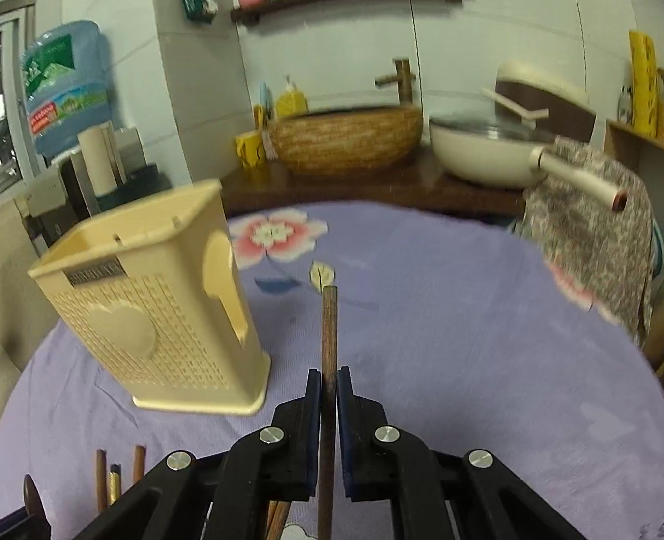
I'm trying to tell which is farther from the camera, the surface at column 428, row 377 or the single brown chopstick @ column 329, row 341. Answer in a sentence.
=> Of the surface at column 428, row 377 and the single brown chopstick @ column 329, row 341, the camera is farther from the surface at column 428, row 377.
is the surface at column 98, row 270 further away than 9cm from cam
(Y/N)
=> Y
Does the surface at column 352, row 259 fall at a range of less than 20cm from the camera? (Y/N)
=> N
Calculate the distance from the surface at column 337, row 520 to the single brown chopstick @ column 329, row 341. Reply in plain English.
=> Straight-line distance, the surface at column 337, row 520 to the single brown chopstick @ column 329, row 341: 11.4cm.
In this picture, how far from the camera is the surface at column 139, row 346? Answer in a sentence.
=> From the lens, the surface at column 139, row 346 is about 16.2cm away.
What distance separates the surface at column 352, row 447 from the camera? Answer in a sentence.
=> In camera coordinates, the surface at column 352, row 447 has a depth of 7.1cm.
